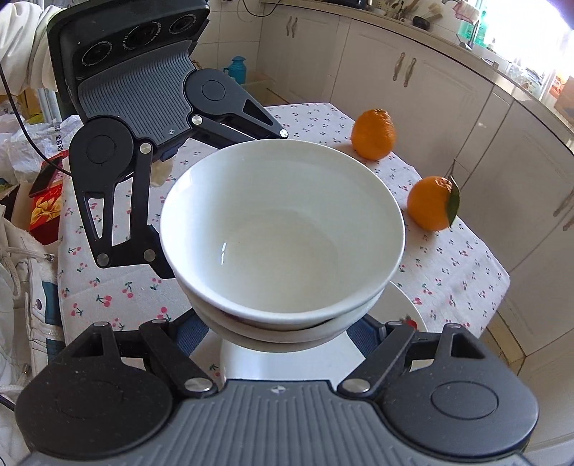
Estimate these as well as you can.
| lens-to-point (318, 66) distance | 124.6 cm |
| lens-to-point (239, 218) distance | 14.4 cm |
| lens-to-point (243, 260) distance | 13.9 cm |
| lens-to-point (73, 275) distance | 23.6 cm |
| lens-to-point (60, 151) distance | 60.9 cm |
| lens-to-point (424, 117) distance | 87.8 cm |
